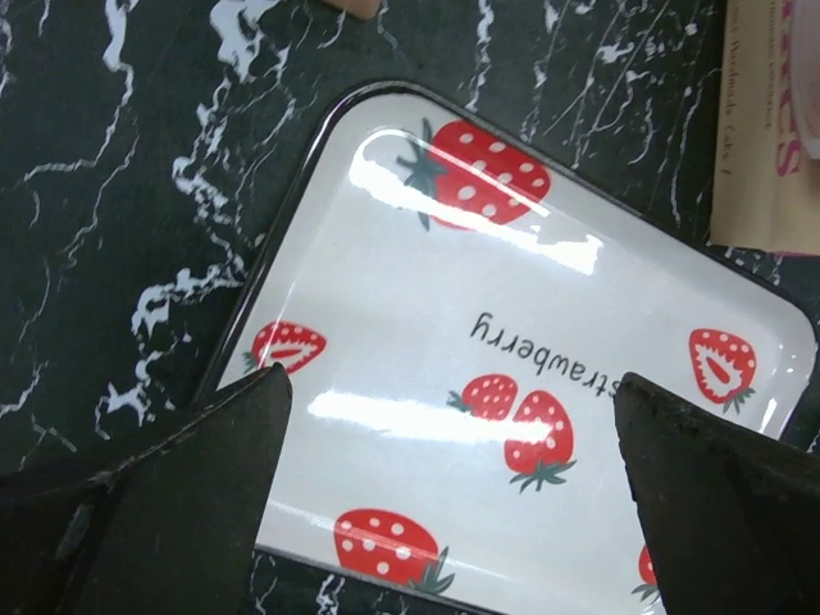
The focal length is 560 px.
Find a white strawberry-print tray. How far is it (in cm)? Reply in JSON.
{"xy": [464, 295], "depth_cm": 32.1}
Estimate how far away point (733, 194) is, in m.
0.331
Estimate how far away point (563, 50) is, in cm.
31.5
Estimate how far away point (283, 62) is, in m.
0.283
